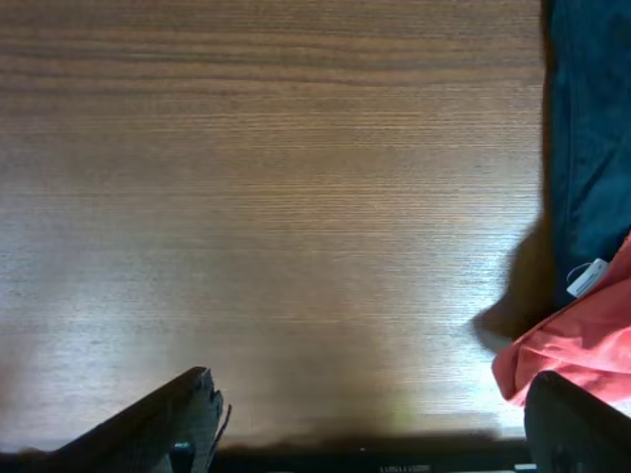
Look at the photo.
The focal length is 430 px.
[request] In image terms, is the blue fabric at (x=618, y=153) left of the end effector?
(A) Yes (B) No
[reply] B
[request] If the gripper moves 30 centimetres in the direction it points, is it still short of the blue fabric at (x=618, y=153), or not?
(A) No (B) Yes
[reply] A
